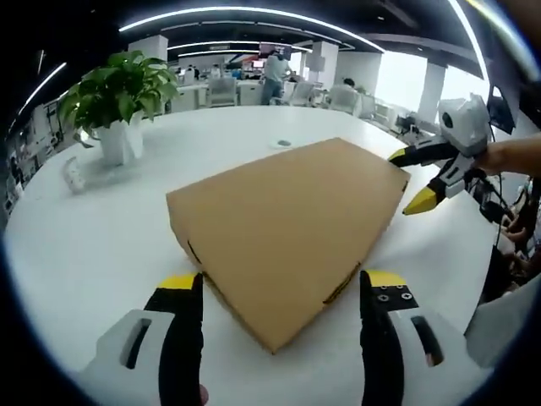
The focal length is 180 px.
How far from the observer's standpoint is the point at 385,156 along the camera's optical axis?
0.53 meters

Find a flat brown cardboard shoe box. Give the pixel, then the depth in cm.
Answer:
[286, 219], 13.6 cm

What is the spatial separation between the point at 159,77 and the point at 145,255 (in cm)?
44.8

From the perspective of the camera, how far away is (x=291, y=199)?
0.504 ft

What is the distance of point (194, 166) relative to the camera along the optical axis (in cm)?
36.0

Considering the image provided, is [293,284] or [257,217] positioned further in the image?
[257,217]

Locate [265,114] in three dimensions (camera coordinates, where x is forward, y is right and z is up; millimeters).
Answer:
(757, -54, 372)

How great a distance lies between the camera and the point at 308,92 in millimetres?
2611

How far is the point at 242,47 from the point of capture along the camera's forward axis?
4.73m

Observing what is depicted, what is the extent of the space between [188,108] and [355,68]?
551.7 centimetres

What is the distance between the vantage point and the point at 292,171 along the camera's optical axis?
0.619 ft

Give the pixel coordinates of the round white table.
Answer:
(93, 245)

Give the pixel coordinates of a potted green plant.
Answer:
(117, 94)

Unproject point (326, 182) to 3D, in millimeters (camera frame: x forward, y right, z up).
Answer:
(180, 50, 15)

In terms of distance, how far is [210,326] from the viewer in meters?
0.13

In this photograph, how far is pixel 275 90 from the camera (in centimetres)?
265.2

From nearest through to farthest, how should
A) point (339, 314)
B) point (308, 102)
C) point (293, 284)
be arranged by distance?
point (293, 284), point (339, 314), point (308, 102)

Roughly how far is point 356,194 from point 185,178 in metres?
0.31

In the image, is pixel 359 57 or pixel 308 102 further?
pixel 359 57

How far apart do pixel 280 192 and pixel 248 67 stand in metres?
6.73
